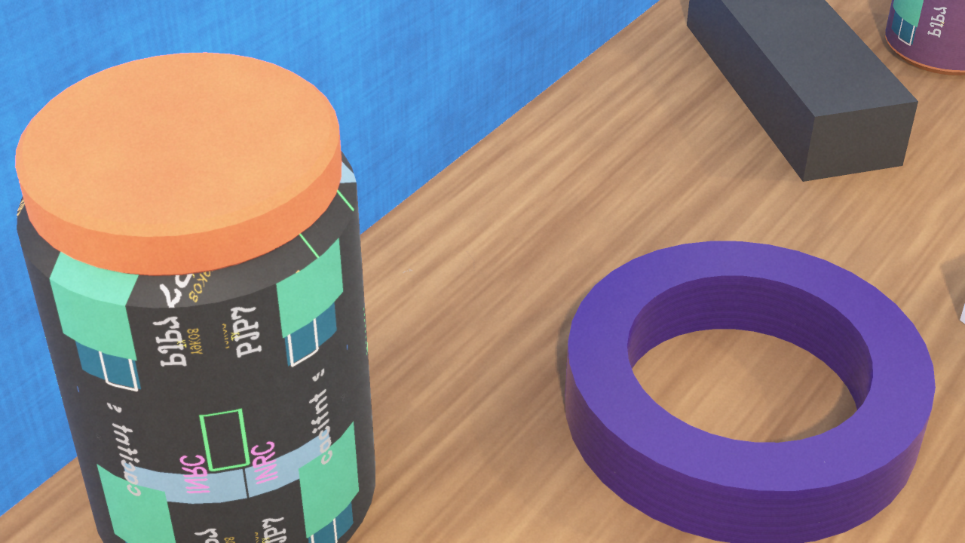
In this picture, how far from the camera is the spot at pixel (801, 174)? Report lengths in cm. No need to be exact. Digits only. 55
Kindly provide the distance between the jar located at (203, 300) and the block located at (808, 83). Report lengths in cm. No need to be exact. Digits only. 31
how far apart the spot at pixel (121, 523) and the spot at pixel (147, 136)
Report lengths in cm. No need to be exact. Digits only. 11
Determine whether the jar located at (203, 300) or the block located at (808, 83) is closer to the camera. jar
What's the straight distance from the spot at pixel (211, 494) over to the spot at pixel (879, 187)? Report lengths in cm. No need to be exact. Digits only. 30
depth of the spot at pixel (879, 187)
Report lengths in cm. No need to be exact. Digits only. 54
What's the depth of the spot at pixel (233, 335) in this frame? Report lengths in cm. No need to be exact. Digits only. 33
Check which of the spot at pixel (121, 523) and the spot at pixel (303, 73) is farther from the camera. spot at pixel (303, 73)
